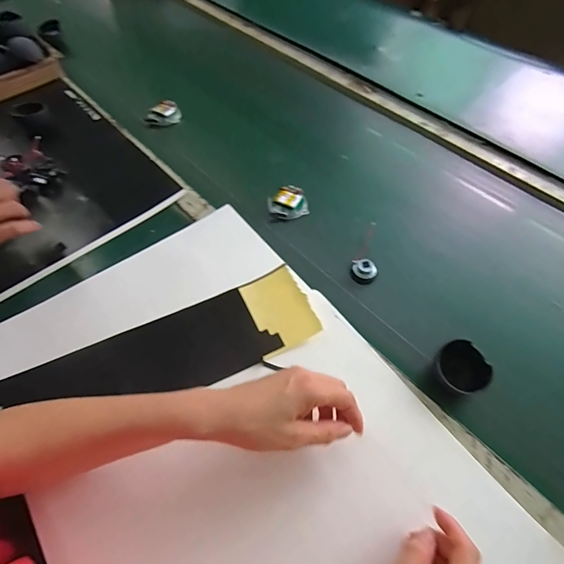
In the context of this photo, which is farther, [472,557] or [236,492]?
[236,492]

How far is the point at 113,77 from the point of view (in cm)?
119.3

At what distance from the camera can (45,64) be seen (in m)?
0.747

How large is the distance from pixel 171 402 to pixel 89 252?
1.014ft

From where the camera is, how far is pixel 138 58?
3.890 ft

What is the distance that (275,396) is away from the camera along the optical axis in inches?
12.02

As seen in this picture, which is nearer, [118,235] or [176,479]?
[176,479]

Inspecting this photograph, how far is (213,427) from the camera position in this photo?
11.66 inches

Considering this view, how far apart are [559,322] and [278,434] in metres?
0.416

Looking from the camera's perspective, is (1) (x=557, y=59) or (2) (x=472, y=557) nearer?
(2) (x=472, y=557)

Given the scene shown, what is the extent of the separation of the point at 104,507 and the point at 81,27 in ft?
3.906

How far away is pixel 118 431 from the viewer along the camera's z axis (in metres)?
0.299

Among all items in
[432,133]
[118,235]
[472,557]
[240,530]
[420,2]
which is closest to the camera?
[472,557]

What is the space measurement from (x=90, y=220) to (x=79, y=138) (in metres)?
0.238

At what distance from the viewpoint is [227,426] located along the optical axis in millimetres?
296

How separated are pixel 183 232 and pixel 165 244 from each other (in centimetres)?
3.2

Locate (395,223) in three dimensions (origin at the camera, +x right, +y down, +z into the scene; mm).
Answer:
(176, -91, 556)

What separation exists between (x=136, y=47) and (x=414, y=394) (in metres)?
1.318

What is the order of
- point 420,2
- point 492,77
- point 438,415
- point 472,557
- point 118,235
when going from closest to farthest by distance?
point 472,557, point 438,415, point 118,235, point 492,77, point 420,2

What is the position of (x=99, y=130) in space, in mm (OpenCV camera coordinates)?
(-348, -288, 684)

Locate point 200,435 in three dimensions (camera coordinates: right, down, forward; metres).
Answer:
(-0.067, 0.126, 0.295)

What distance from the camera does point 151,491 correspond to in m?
0.354

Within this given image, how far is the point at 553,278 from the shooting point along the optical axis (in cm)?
50.6
